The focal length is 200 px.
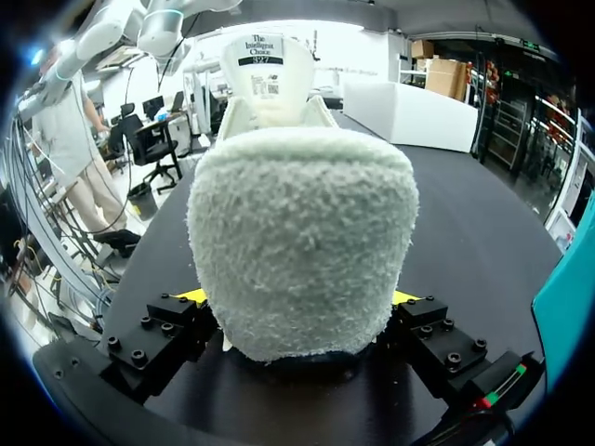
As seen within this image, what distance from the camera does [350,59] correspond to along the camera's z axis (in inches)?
124.99

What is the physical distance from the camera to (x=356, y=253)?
4.9 cm

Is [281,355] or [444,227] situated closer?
[281,355]

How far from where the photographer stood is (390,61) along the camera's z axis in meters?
3.288

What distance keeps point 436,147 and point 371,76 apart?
4.557 meters

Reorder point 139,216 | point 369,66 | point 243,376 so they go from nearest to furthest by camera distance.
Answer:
1. point 243,376
2. point 139,216
3. point 369,66

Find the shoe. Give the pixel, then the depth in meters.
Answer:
[297,233], 0.046 meters

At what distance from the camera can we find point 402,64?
128.98 inches

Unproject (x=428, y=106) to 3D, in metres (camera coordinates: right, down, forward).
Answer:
(0.287, -0.252, 0.314)

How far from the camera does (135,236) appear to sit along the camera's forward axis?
0.667 m

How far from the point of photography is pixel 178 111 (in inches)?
60.30

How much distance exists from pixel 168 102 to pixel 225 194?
18.998 feet

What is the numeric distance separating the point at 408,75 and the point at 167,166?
18.044 ft

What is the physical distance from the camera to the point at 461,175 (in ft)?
0.907

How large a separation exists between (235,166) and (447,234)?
210 mm

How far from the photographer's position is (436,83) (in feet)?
6.958

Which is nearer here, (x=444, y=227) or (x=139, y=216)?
(x=444, y=227)

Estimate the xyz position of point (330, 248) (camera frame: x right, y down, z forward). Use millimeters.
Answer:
(8, 7, 47)
